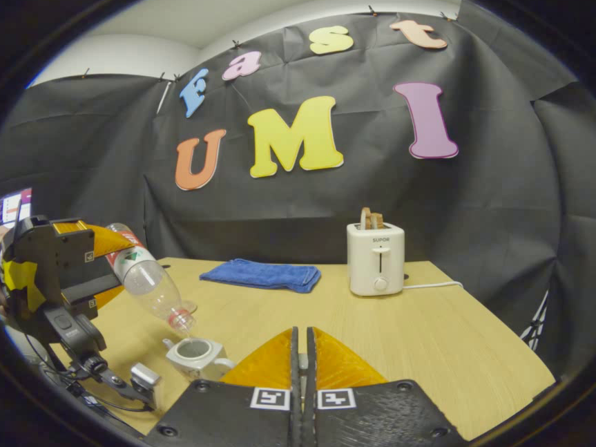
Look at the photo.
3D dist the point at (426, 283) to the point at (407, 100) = 23.8 in
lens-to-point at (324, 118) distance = 26.2 in
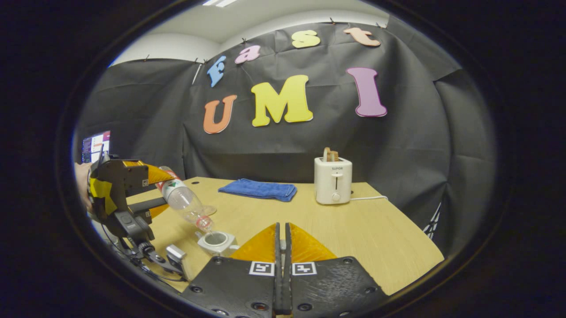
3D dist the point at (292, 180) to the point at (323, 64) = 29.8 in
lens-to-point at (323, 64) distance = 22.4 in
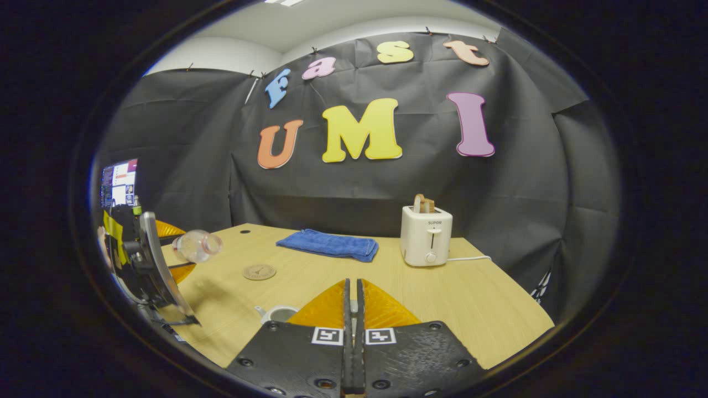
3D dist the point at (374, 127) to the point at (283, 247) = 25.0 in
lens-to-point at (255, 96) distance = 37.2 in
